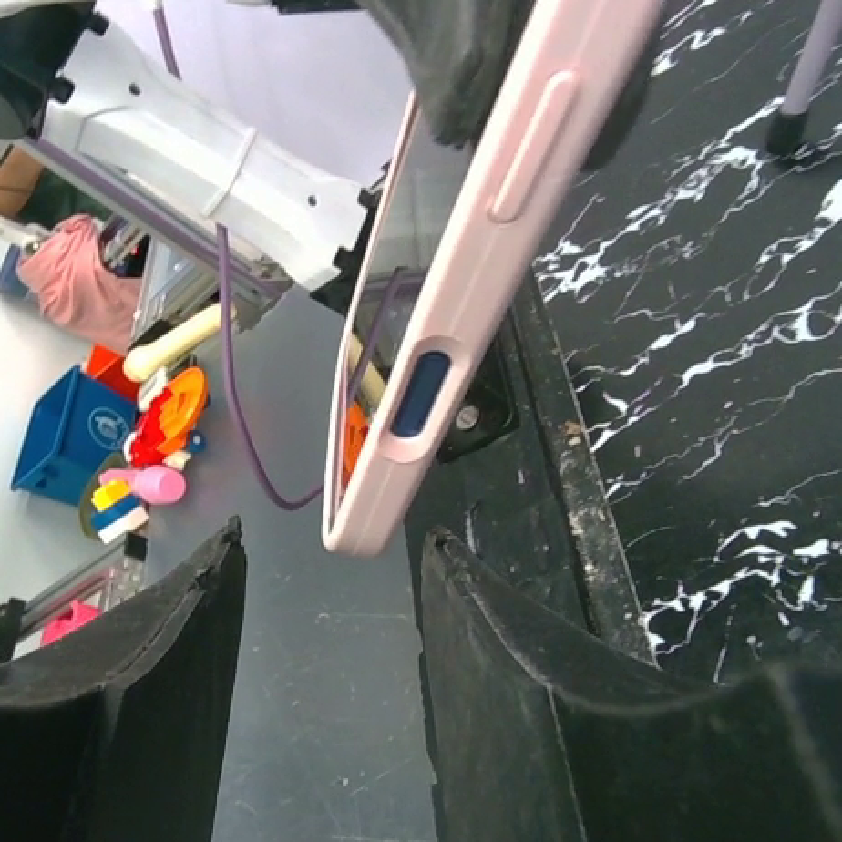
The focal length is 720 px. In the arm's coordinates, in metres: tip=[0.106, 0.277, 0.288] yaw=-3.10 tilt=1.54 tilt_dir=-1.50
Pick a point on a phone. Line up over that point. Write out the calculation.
Phone: at (462, 219)
Where the gripper would land: (783, 773)
Error right in the image ≈ 0.066 m (as if seen from straight overhead; perspective puts the point's pixel left of the landing spot)
Error up in the image ≈ 0.000 m
Image right, in the arm's axes = (cos(yaw), sin(yaw)) = (cos(-3.10), sin(-3.10)) = (-0.999, -0.042)
Image up, in the arm's axes = (-sin(yaw), cos(yaw)) = (0.042, -0.999)
Move = error right * image right + error up * image up = 0.066 * (-0.999, -0.042) + 0.000 * (0.042, -0.999) = (-0.066, -0.003) m
Target = tip + move = (0.106, 0.277) + (-0.066, -0.003) = (0.040, 0.274) m
Length of the move = sqrt((-0.066)^2 + (-0.003)^2) = 0.066 m
Lined up to begin with (within 0.02 m)? 0.066 >= 0.02, so no
